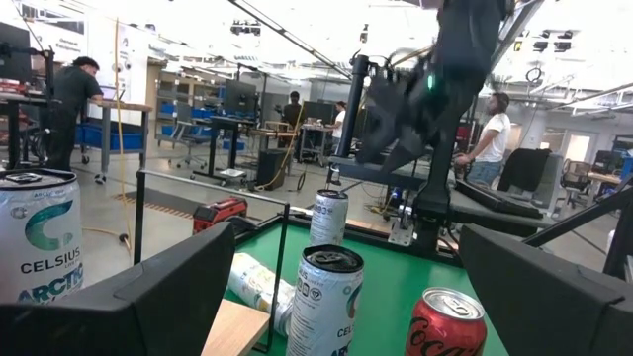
Before approaching the black-topped can at (x=330, y=266), the arm must first move 0.1 cm to the left and 9.9 cm down.
Measured at the fingertips, my distance to the red can at (x=447, y=327) is 22.1 cm.
The forward offset of the black-topped can at (x=330, y=266) from the gripper's fingertips along the gripper's pointing direction is 12.6 cm.
